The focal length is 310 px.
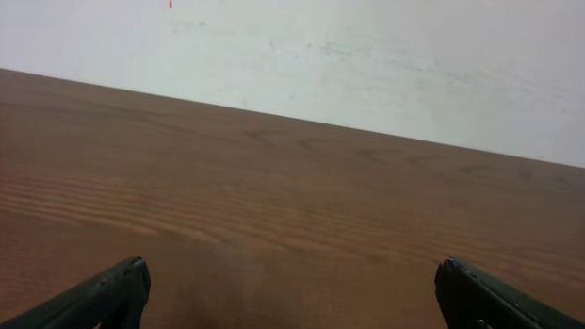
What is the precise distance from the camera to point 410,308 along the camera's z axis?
0.28 m

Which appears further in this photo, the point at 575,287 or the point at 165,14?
the point at 165,14

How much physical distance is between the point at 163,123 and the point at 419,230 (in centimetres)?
40.7

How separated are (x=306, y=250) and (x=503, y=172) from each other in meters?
0.47

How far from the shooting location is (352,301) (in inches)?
11.05

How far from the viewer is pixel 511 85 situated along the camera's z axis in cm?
57.4

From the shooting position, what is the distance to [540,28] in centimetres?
52.4

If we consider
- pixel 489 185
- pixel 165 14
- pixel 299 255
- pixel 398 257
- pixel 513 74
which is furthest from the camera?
pixel 513 74

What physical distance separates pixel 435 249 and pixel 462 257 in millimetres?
32

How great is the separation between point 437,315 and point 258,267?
17.5 cm

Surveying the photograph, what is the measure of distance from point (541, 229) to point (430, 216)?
181mm

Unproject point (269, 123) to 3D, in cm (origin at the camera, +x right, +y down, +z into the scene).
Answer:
(-4.1, -7.6, 56.2)

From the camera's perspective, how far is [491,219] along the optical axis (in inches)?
17.18

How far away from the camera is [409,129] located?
2.019 ft

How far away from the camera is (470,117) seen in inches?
23.88

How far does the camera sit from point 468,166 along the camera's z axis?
0.57 meters

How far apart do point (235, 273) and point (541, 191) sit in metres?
0.56

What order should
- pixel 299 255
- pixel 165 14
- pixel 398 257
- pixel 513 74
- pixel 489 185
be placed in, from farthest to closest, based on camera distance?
pixel 513 74, pixel 489 185, pixel 165 14, pixel 398 257, pixel 299 255

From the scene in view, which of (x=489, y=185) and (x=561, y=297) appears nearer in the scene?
(x=561, y=297)

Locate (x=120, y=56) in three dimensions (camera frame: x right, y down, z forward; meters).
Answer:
(-0.295, -0.186, 0.523)

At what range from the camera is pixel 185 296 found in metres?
0.26

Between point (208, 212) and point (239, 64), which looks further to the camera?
point (239, 64)

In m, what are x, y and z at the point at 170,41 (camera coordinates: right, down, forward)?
(-0.204, -0.206, 0.513)
